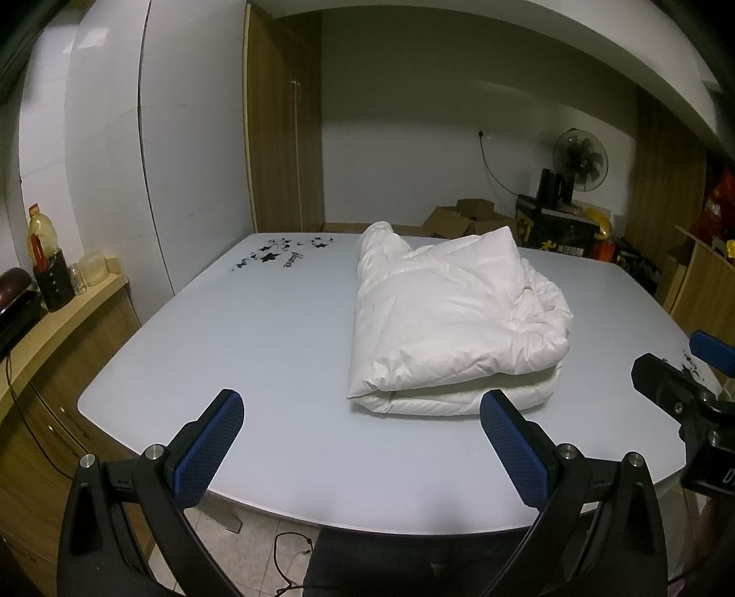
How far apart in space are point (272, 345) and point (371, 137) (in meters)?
1.87

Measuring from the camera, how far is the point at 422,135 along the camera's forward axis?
67.07 inches

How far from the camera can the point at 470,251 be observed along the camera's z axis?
1.528ft

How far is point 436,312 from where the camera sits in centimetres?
39.6

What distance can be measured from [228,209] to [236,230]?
0.09 metres

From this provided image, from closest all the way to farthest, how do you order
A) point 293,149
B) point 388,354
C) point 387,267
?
1. point 388,354
2. point 387,267
3. point 293,149

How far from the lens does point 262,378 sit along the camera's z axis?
1.313 ft

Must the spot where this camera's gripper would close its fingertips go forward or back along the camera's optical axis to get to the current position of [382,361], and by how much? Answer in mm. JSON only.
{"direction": "forward", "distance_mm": 213}

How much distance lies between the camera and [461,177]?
180.1cm

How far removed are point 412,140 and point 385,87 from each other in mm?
469

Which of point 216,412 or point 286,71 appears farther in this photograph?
point 286,71

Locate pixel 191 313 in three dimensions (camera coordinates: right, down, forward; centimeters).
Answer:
(-36.2, 0.5, 52.9)

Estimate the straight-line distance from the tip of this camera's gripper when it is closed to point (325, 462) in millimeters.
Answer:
219

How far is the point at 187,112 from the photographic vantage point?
20.66 inches

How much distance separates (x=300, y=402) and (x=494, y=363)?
25.9 cm

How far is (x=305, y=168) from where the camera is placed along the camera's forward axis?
5.146 feet

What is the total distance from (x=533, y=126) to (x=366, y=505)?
2.34m

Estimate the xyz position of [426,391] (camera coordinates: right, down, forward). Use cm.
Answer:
(8.4, 10.4, 35.1)

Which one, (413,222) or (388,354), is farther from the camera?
(413,222)

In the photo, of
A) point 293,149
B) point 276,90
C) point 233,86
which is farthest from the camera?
point 293,149

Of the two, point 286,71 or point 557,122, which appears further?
point 557,122

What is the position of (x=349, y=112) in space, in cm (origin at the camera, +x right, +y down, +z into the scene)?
(-8.6, -145.1, 170.5)

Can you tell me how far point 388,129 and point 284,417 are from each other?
201.6cm

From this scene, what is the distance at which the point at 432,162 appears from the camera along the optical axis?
5.865 ft

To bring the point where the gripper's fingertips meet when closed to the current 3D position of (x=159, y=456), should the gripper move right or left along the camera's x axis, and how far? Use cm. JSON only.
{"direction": "left", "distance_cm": 5.8}

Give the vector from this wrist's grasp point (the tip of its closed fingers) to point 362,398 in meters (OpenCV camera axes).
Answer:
(0.001, 0.075, 0.214)

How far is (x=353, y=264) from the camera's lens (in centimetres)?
72.2
